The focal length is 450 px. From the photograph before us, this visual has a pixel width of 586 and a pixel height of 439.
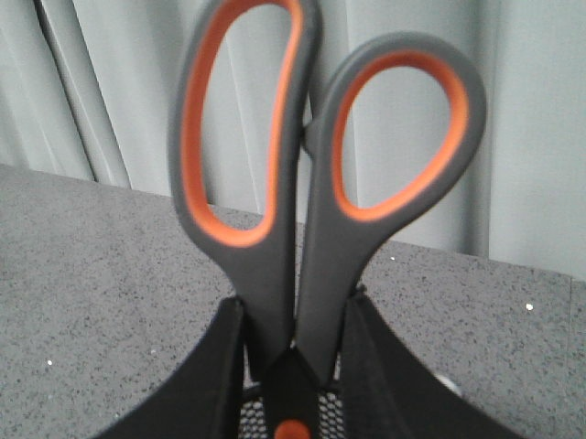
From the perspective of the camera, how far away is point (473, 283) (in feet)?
1.182

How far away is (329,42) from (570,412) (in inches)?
12.59

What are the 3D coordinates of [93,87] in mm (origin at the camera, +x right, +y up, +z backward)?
(-233, 141, -520)

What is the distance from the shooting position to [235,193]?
20.72 inches

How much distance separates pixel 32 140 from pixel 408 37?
0.665 meters

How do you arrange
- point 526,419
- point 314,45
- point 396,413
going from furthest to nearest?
1. point 526,419
2. point 314,45
3. point 396,413

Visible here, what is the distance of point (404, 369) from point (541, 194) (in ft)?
1.043

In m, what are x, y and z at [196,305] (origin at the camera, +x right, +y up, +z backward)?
(-0.080, -0.077, -0.359)

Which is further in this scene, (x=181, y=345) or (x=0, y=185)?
(x=0, y=185)

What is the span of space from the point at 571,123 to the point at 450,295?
0.149 metres

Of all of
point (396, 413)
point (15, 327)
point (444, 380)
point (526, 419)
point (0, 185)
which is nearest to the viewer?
point (396, 413)

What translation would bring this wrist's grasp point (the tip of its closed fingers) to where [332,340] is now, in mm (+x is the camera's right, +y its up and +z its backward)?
(9, -3, -4)

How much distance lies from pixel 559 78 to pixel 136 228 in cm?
40.6

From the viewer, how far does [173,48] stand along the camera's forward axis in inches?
18.81

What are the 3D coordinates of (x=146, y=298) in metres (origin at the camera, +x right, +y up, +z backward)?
(-0.123, -0.073, -0.372)

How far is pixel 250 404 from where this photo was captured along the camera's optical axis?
0.130 m

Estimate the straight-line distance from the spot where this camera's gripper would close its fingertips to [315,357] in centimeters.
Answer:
1.1

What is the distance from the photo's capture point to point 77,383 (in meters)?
0.297

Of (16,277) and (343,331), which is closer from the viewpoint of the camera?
(343,331)

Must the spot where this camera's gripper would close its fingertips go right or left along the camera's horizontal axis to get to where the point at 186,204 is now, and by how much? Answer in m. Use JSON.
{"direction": "left", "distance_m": 0.030}

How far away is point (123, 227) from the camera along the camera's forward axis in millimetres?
487

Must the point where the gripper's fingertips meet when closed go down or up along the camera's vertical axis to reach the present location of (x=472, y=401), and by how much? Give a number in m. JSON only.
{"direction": "down", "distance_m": 0.080}

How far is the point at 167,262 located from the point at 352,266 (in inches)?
12.88

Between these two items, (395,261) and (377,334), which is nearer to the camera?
(377,334)

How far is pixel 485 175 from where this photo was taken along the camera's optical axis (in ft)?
1.231

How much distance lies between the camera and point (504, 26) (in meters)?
0.316

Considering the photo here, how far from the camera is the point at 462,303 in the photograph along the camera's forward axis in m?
0.340
